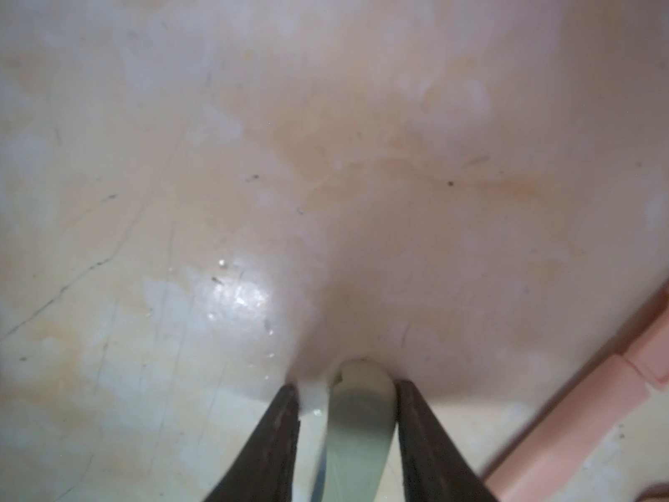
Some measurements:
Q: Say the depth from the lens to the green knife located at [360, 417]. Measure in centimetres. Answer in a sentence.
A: Looking through the camera, the green knife located at [360, 417] is about 8.5 cm away.
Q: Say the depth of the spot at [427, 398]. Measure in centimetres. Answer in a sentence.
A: Looking through the camera, the spot at [427, 398] is about 9.8 cm away.
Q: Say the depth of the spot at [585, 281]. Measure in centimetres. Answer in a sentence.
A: Looking through the camera, the spot at [585, 281] is about 8.2 cm away.
